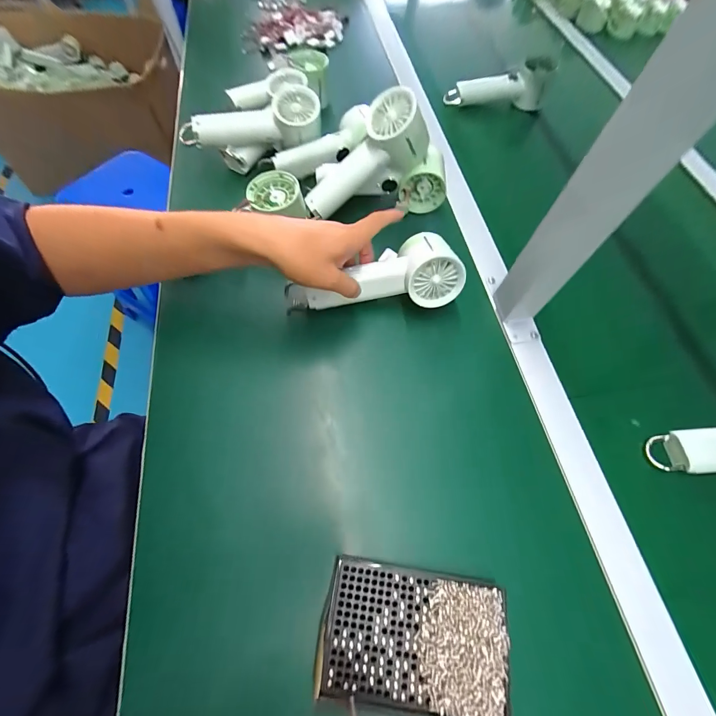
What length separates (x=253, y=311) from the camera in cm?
46.5

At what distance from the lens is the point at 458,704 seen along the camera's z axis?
24.4 cm

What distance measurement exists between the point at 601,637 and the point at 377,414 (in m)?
0.36

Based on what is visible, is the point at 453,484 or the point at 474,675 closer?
the point at 474,675

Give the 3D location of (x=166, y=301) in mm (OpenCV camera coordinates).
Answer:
(-246, -73, 439)

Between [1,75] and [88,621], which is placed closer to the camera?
[88,621]

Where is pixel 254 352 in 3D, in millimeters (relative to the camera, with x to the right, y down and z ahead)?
(-145, -8, 477)

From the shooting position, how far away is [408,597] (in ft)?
0.90

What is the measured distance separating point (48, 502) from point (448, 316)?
17.31 inches

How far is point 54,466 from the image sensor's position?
12.87 inches

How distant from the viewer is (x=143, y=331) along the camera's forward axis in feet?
3.81

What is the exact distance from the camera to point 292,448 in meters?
0.50

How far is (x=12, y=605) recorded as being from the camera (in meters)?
0.27

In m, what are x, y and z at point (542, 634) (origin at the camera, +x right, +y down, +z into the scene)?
(0.225, 0.336, 0.416)

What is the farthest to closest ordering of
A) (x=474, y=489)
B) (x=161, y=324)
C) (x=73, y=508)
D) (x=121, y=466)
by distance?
(x=474, y=489) > (x=161, y=324) > (x=121, y=466) > (x=73, y=508)

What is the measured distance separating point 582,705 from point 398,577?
29.7 centimetres

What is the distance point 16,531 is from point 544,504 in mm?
570

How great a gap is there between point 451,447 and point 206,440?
34.7cm

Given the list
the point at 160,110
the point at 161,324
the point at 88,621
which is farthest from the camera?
the point at 160,110

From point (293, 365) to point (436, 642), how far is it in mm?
331

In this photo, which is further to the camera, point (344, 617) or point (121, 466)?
point (121, 466)

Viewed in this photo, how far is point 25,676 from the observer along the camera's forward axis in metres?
0.26

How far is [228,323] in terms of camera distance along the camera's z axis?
18.30 inches
